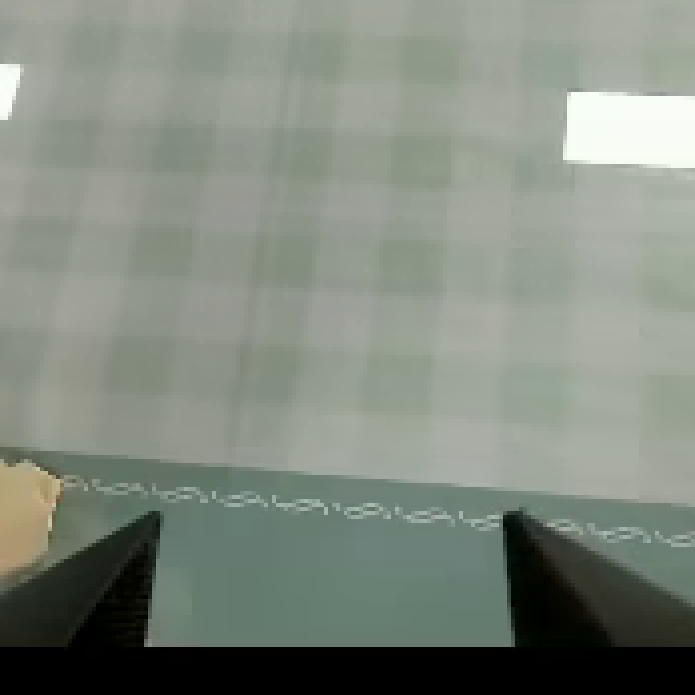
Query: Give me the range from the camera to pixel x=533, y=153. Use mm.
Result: It's roughly 598 millimeters from the lens.
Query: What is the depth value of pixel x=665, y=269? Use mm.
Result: That's 562 millimeters.
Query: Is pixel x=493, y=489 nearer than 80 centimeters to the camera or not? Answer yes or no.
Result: Yes.
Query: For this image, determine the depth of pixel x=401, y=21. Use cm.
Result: Estimated at 65 centimeters.
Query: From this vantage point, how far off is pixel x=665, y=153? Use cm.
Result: About 59 centimeters.
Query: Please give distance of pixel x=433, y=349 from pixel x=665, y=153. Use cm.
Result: I'd say 20 centimeters.
